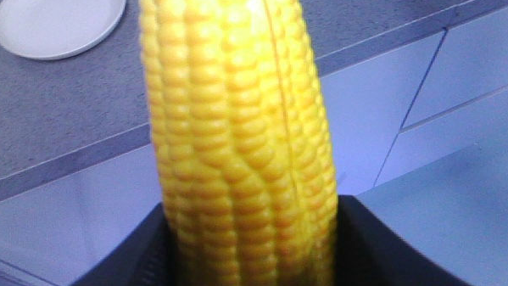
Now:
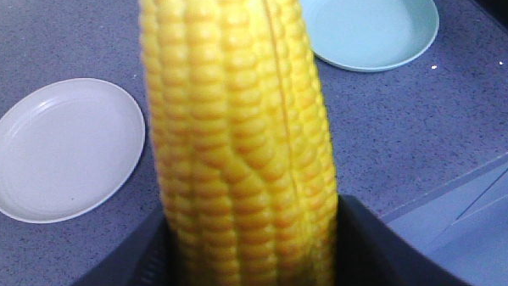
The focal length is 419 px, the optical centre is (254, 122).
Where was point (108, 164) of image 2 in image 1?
[97, 21]
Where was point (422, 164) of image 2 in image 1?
[346, 26]
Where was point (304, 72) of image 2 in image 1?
moved
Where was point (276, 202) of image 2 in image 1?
moved
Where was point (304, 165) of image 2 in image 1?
moved
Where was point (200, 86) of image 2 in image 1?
moved
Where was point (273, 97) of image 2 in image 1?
moved
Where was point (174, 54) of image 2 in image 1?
moved
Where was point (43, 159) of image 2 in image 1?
[45, 18]
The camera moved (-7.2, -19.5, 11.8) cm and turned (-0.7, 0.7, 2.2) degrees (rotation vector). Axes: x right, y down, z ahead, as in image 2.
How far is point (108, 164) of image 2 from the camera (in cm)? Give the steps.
Match in image 1: (97, 21)
Lens distortion: small
Without the rotation = (97, 21) rotated by (0.7, -0.7, -2.2) degrees = (87, 21)
Parallax in y = 21 - 164 = -143 px
Pixels from centre = 21 - 122 = -101 px
Depth = (focal length * move down - pixels from centre * move ahead) / parallax = (419 * (-19.5) - (-101) * 11.8) / (-143) = (-8170.5 - (-1191.8)) / (-143) = -6978.7 / (-143) = 48.8 cm
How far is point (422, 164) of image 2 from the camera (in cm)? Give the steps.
Match in image 1: (346, 26)
Lens distortion: small
Without the rotation = (346, 26) rotated by (0.7, -0.7, -2.2) degrees = (337, 17)
Parallax in y = 17 - 164 = -147 px
Pixels from centre = 17 - 122 = -105 px
Depth = (focal length * move down - pixels from centre * move ahead) / parallax = (419 * (-19.5) - (-105) * 11.8) / (-147) = (-8170.5 - (-1239)) / (-147) = -6931.5 / (-147) = 47.2 cm
